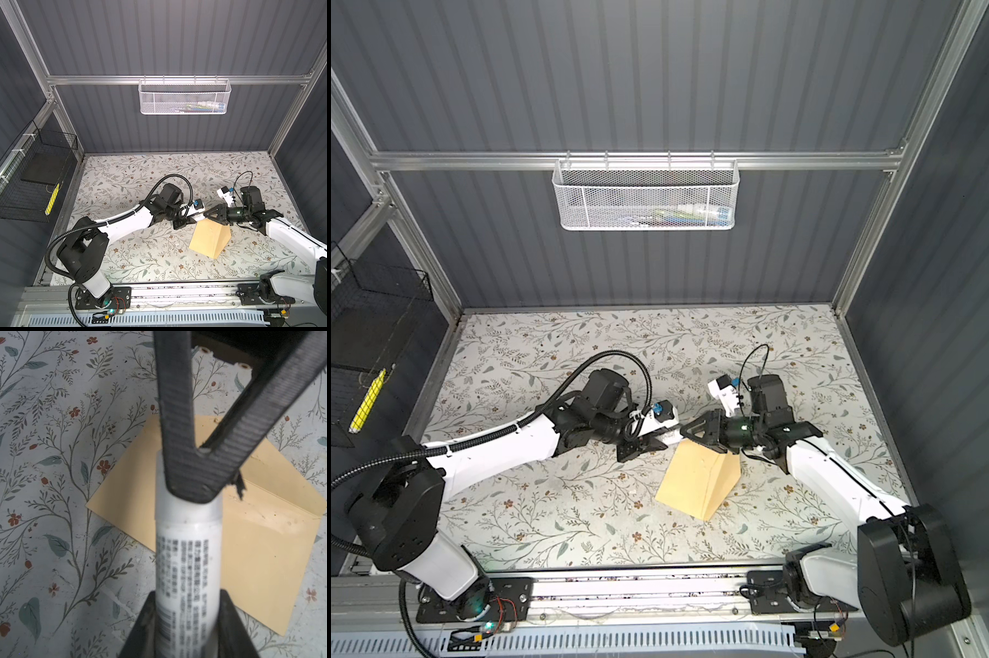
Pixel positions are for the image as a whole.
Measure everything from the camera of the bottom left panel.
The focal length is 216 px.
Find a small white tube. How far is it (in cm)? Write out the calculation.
Location: (188, 547)
Edge pixels: (155, 561), (220, 561)
Size in pixels = 220 − 155 = 65 px
Real size ≈ 2.3 cm
Distance = focal length × real size / size in pixels = 216 × 2.3 / 65 = 7.6 cm
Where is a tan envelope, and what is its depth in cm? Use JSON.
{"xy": [262, 541], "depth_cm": 21.1}
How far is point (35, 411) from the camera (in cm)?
28.6
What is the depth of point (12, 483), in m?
0.249
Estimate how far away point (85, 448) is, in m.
0.263
